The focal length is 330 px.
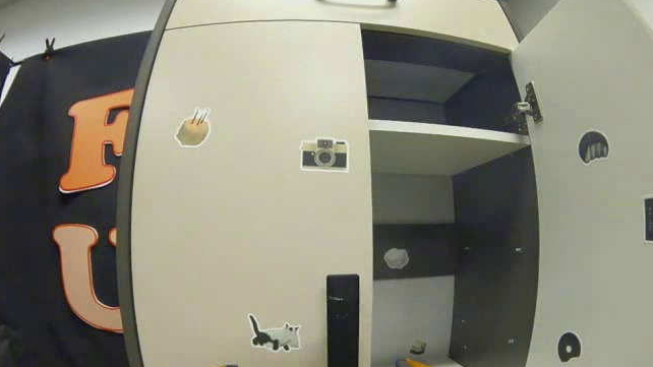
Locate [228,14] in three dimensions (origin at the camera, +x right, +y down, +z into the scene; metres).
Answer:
(-0.125, -0.258, 0.364)

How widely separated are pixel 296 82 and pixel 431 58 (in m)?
0.25

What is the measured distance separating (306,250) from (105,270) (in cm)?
67.8

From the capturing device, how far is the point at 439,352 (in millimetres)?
606

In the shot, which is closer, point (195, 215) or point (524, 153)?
point (195, 215)

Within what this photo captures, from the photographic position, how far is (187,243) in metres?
0.30

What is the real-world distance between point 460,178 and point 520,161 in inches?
7.89

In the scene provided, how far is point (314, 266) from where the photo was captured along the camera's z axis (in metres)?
0.30

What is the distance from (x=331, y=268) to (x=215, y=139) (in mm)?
190

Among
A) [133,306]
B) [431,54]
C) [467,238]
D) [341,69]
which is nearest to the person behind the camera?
[133,306]

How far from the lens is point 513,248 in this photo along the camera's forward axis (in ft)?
1.40

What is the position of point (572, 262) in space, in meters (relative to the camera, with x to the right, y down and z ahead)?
(0.291, 0.094, 0.292)

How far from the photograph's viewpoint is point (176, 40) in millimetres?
347

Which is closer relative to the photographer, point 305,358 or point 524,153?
point 305,358

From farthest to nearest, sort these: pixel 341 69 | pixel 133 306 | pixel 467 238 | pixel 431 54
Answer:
pixel 467 238, pixel 431 54, pixel 341 69, pixel 133 306

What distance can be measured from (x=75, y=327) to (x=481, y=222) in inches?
41.33

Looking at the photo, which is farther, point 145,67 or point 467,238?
point 467,238

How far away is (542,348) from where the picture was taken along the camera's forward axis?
305 millimetres

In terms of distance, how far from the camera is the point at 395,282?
2.013 feet

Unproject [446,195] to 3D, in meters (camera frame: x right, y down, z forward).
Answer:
(0.247, 0.024, 0.642)

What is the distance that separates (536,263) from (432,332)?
351 mm

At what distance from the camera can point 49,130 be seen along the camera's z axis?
677 mm

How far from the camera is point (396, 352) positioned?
59.8 cm
